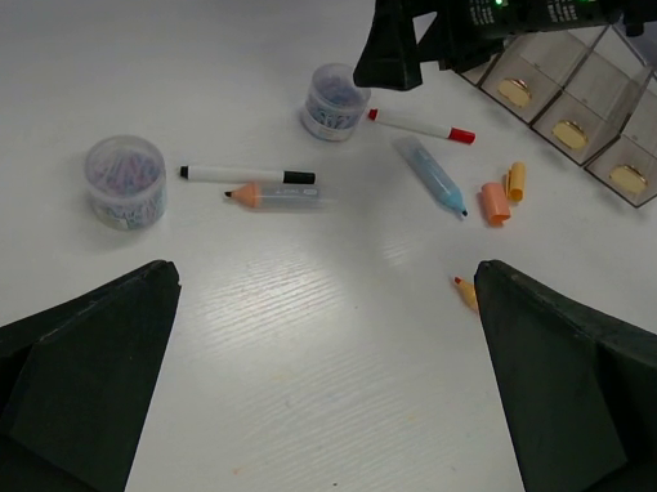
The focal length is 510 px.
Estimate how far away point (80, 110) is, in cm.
45.2
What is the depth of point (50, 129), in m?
0.435
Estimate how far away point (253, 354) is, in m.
0.392
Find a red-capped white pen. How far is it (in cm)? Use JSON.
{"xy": [388, 117], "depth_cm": 54.6}
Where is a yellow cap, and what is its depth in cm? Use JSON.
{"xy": [514, 184], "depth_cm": 52.8}
